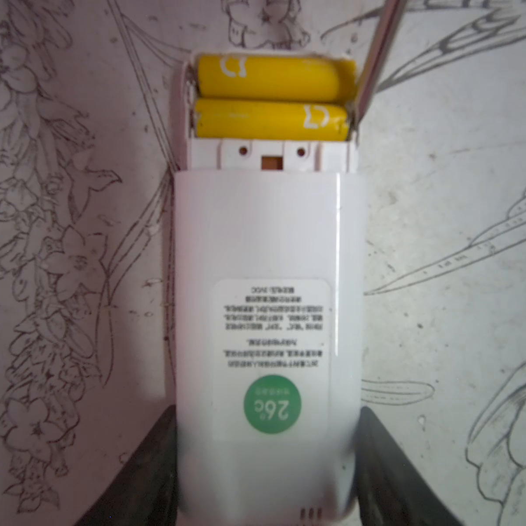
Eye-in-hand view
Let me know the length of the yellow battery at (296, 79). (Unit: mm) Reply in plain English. I make the yellow battery at (296, 79) about 43 millimetres.
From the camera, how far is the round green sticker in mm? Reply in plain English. 79 millimetres.
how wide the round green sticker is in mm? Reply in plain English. Just about 15 millimetres.
